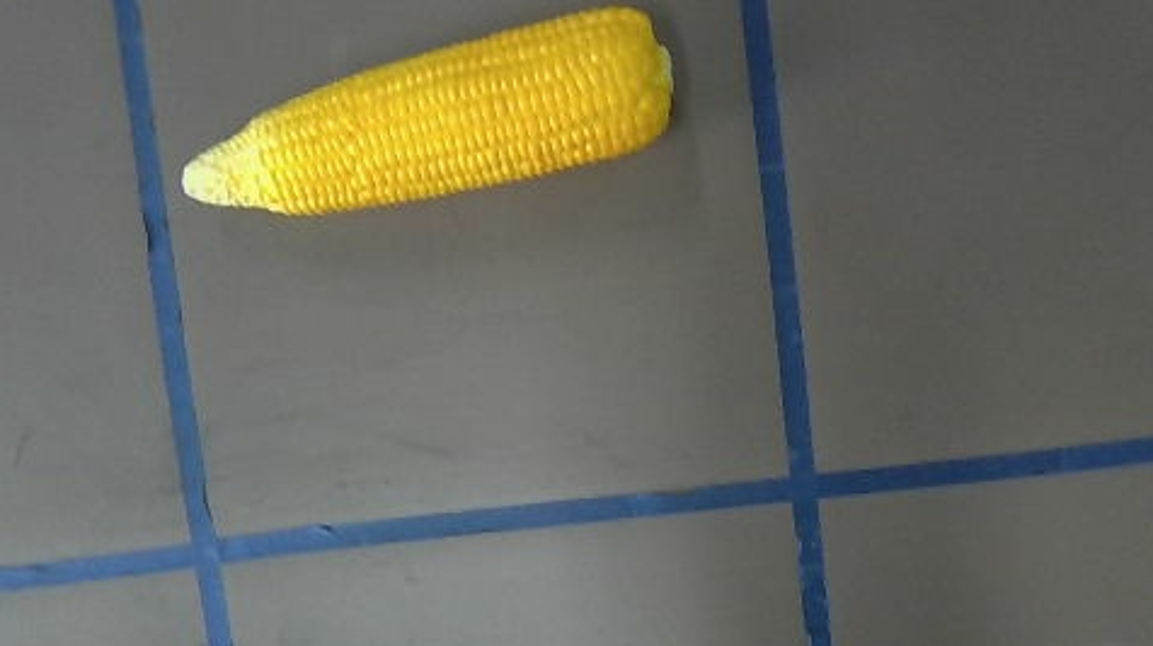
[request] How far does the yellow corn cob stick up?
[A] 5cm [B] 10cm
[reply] A
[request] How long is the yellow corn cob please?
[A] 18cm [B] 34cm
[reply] A
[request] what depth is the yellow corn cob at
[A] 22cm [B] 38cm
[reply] B
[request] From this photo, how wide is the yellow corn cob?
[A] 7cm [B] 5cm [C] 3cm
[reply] B
